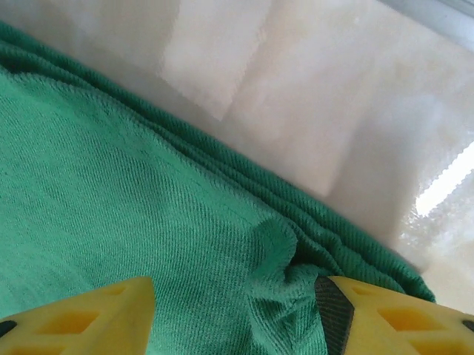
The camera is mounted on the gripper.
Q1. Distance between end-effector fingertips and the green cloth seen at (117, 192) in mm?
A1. Approx. 57 mm.

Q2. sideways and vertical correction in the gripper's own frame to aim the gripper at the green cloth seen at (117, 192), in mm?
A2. 46 mm to the left, 21 mm up.

